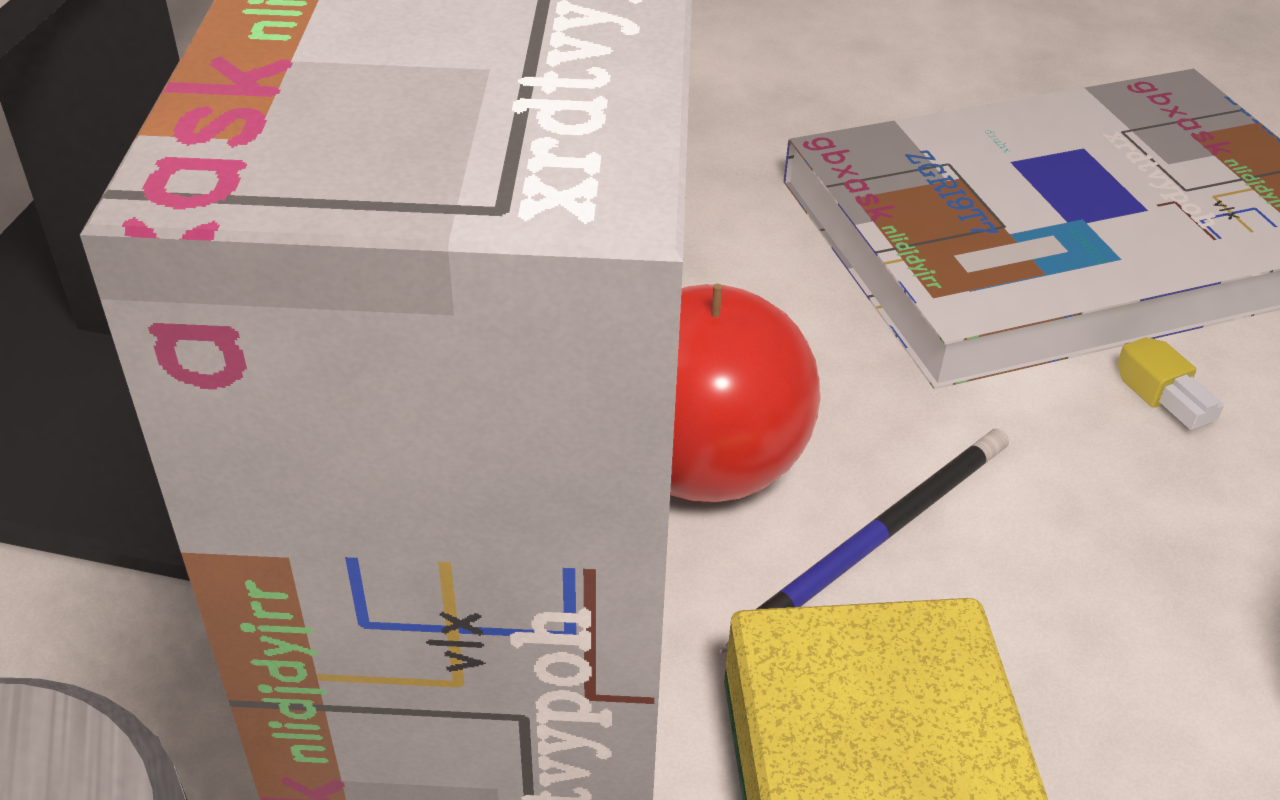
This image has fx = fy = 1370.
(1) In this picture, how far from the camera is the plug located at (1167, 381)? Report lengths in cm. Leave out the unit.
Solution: 44
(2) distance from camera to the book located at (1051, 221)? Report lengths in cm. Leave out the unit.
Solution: 49
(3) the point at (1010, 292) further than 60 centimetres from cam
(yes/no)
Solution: no
